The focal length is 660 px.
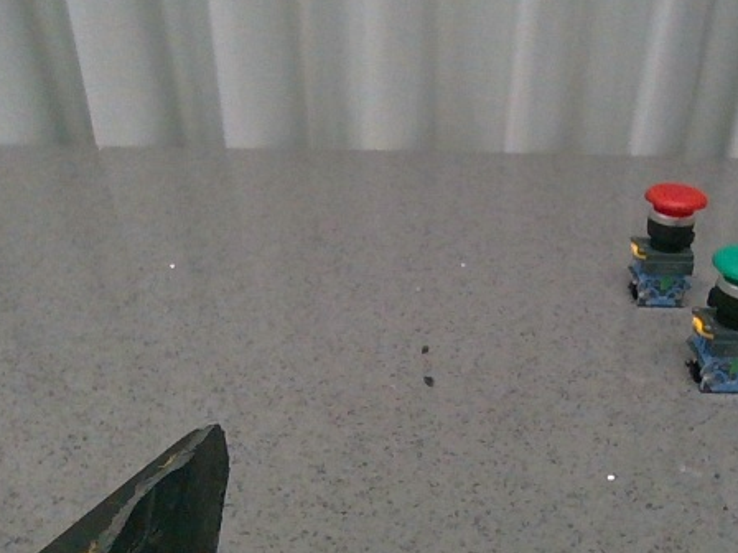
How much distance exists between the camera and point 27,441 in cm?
33.3

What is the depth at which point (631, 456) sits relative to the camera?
300 millimetres

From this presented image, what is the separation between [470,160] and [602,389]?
419 mm

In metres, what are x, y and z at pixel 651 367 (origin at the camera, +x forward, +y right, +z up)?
(0.362, 0.162, -0.052)

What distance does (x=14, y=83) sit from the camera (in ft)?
2.54

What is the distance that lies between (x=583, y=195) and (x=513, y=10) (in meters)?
0.21

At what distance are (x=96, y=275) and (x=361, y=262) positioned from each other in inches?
7.60

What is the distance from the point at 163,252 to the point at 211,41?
0.992ft

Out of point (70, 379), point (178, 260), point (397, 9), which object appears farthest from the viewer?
point (397, 9)

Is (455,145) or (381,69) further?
(455,145)

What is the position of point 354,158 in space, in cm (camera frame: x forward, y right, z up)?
(73.8, -1.4, 13.0)

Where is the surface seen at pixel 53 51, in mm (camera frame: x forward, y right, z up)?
(769, -348, 249)

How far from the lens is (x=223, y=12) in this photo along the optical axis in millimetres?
699

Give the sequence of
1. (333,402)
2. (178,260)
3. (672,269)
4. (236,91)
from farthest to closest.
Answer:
(236,91), (178,260), (672,269), (333,402)

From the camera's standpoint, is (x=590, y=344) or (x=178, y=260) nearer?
(x=590, y=344)

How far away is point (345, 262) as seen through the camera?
501mm

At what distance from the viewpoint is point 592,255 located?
49.3 centimetres

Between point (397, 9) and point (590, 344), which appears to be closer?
point (590, 344)

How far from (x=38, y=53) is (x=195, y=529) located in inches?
32.17

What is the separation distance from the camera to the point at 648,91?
2.264 ft

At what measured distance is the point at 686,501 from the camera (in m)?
0.27

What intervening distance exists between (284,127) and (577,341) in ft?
1.58

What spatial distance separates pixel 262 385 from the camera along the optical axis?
36.6 centimetres
